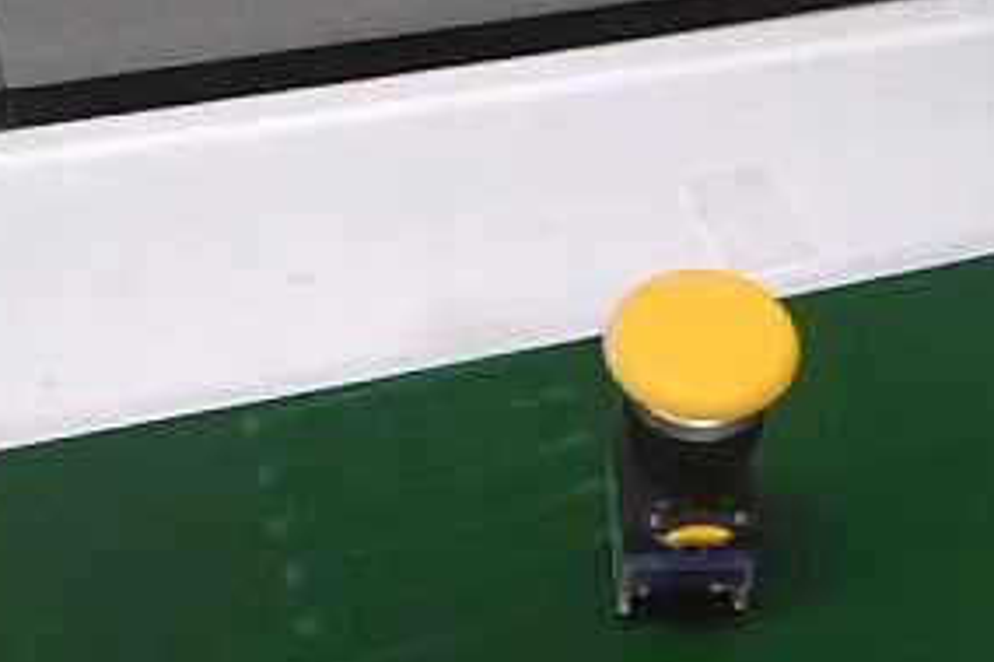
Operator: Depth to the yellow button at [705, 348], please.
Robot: Approximately 32.6 centimetres.
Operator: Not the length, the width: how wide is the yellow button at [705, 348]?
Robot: Maybe 3.7 centimetres.
